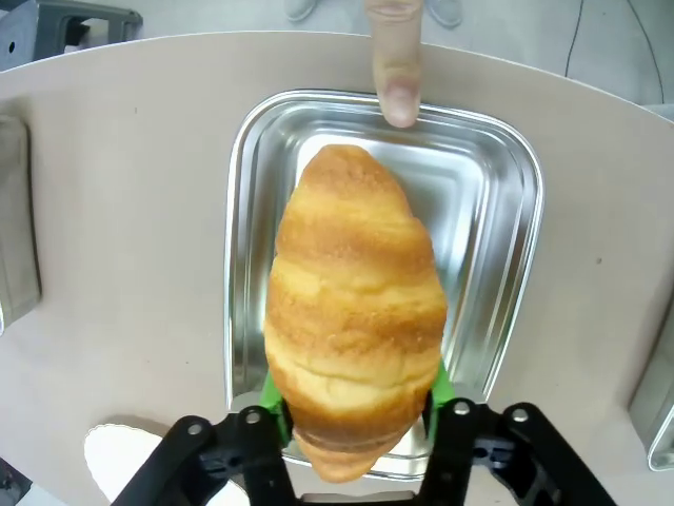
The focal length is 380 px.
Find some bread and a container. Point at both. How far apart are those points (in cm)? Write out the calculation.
Bread: at (354, 306), depth ~ 10.0 cm
Container: at (510, 264), depth ~ 15.3 cm
Difference in the image plane ~ 7.1 cm
Depth difference = 15.3 - 10.0 = 5.3 cm
Straight-line distance = sqrt(difference in the image plane**2 + depth difference**2) = sqrt(7.1**2 + 5.3**2) = 8.9 cm
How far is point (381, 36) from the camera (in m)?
0.112
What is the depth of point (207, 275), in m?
0.229
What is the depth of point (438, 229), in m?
0.197
